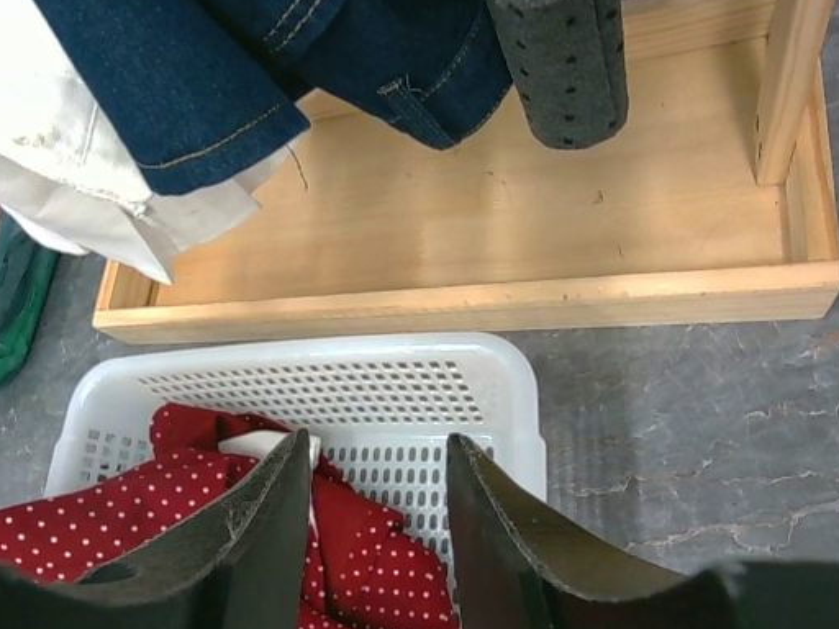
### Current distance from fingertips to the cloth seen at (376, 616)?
about 31.3 cm

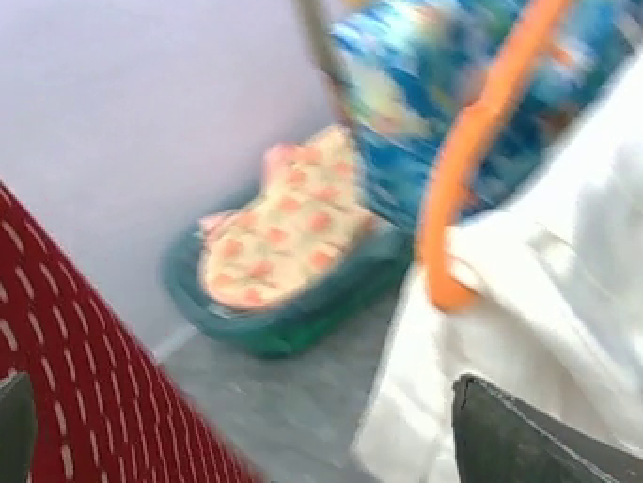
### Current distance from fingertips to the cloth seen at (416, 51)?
about 19.4 cm

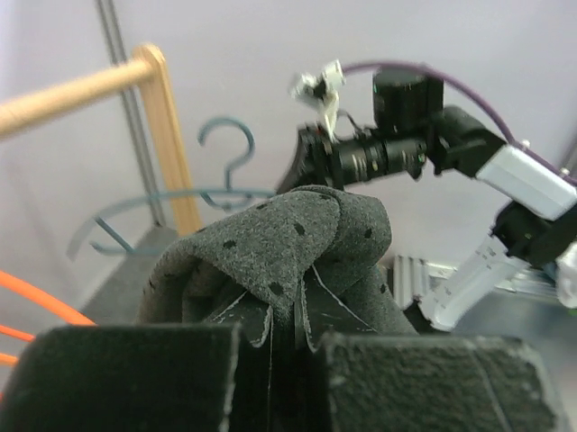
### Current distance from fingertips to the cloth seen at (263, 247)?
about 4.7 cm

